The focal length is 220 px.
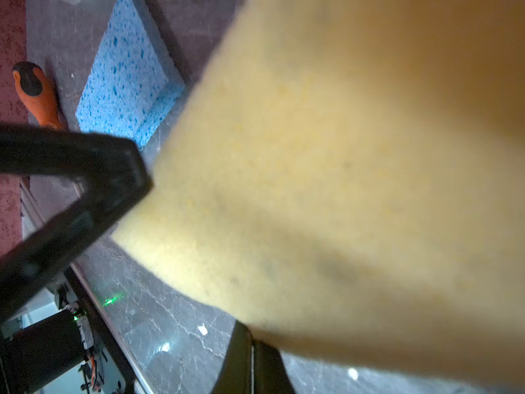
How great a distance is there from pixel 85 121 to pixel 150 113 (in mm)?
95

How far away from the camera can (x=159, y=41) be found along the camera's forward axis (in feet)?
0.447

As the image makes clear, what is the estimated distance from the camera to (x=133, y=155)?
0.058 meters

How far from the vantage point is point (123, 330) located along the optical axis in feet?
0.767

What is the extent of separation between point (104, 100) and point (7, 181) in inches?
16.19

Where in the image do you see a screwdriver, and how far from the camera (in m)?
[36,93], 0.225 m

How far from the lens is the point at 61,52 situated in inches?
8.88

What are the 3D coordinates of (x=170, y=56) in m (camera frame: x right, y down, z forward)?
(-0.061, -0.087, 0.141)

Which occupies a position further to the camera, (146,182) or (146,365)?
(146,365)

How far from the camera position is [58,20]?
0.220m

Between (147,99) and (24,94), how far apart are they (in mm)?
210

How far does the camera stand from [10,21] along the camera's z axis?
0.296m

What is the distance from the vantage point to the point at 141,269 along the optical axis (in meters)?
0.197

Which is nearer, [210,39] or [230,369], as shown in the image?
[230,369]

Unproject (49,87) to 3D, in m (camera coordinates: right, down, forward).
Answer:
(-0.245, -0.117, 0.235)

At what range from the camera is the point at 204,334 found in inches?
6.34

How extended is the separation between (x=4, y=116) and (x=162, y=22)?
0.407 m

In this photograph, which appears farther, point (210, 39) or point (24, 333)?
point (24, 333)
